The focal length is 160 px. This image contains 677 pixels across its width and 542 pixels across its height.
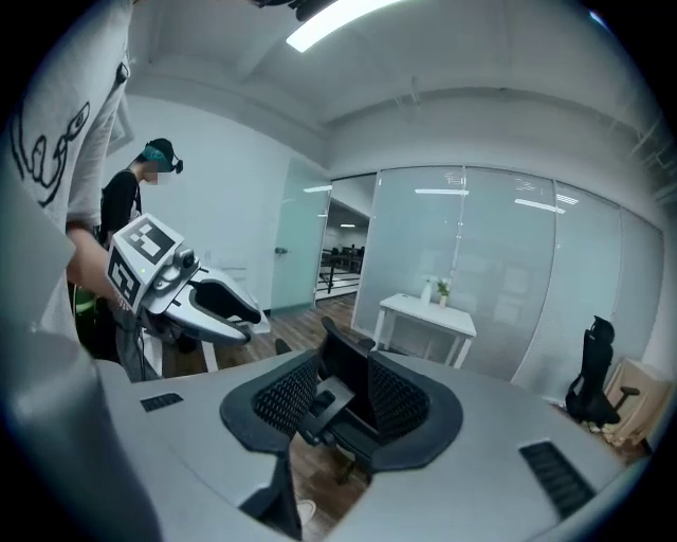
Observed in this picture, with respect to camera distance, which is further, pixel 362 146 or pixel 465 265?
pixel 362 146

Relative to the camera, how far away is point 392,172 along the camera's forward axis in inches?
69.28

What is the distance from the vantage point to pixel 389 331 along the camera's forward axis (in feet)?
5.728

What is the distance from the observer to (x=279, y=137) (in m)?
1.574

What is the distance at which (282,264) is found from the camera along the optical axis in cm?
203.2

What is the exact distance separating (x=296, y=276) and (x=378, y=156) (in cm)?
201.9

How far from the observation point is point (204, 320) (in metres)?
0.141

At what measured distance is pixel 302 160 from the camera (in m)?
1.895

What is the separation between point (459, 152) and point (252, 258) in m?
2.609

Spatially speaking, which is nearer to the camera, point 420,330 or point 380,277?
point 420,330

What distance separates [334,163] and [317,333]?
2.525 metres

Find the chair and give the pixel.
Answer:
(349, 387)

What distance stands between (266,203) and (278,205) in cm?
16.8

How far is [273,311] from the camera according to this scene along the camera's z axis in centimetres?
203.1

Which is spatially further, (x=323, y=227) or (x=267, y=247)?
(x=323, y=227)

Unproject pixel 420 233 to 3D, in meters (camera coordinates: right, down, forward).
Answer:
(0.888, -0.393, 1.617)

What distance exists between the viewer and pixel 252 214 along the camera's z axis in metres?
1.585

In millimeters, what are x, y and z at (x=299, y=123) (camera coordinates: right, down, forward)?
(-547, -2026, 1723)
